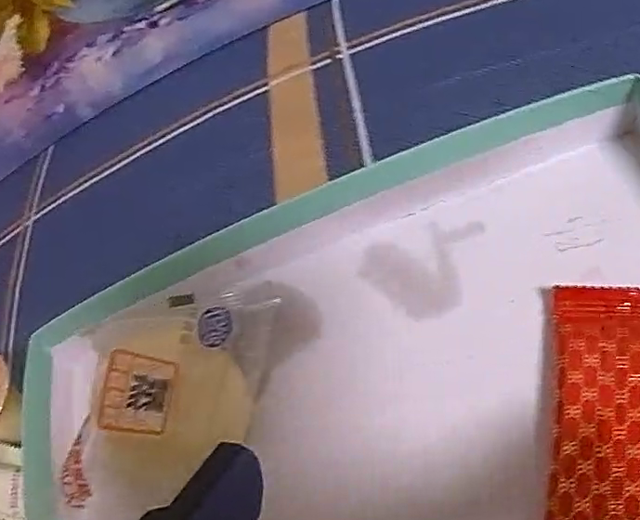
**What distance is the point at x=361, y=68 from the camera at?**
Close to 288 mm.

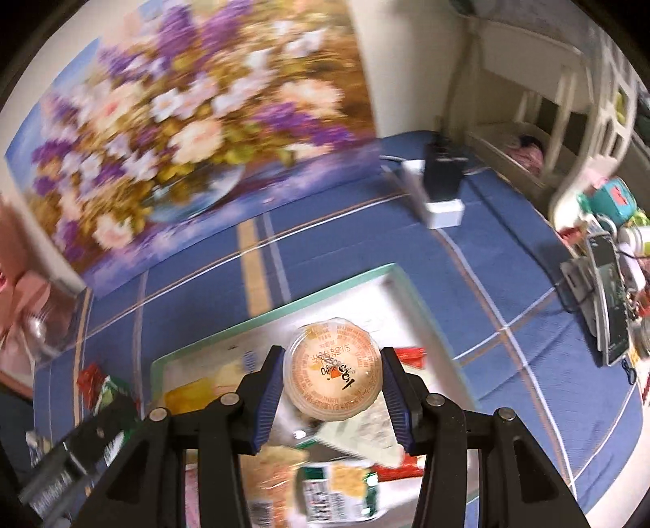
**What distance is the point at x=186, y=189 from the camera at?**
Close to 289 mm.

